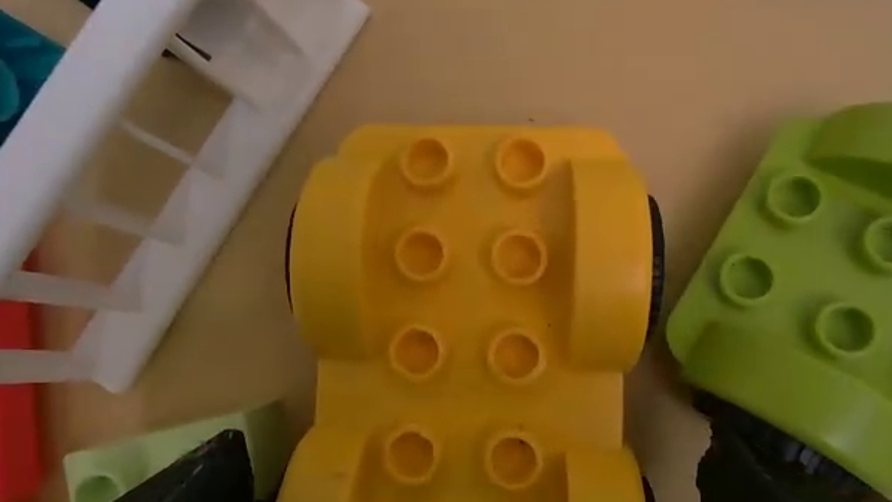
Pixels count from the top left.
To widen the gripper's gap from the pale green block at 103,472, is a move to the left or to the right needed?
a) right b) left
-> a
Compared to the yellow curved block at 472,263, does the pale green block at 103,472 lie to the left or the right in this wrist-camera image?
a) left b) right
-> a
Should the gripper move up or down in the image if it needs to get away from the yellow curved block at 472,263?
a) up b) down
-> b
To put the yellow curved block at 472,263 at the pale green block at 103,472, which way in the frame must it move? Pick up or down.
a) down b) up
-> a
